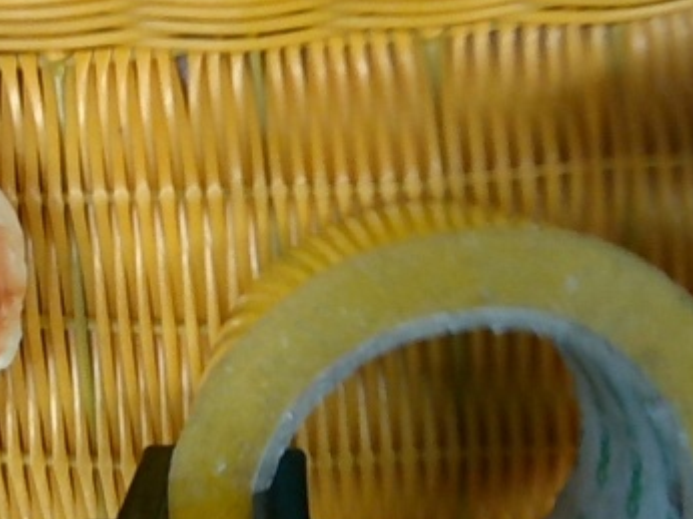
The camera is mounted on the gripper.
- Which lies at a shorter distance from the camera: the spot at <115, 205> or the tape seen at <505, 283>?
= tape seen at <505, 283>
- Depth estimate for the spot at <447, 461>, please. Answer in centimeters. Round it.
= 20
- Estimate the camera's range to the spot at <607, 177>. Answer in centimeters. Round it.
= 19
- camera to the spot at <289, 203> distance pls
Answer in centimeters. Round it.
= 19
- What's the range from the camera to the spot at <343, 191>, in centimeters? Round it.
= 19
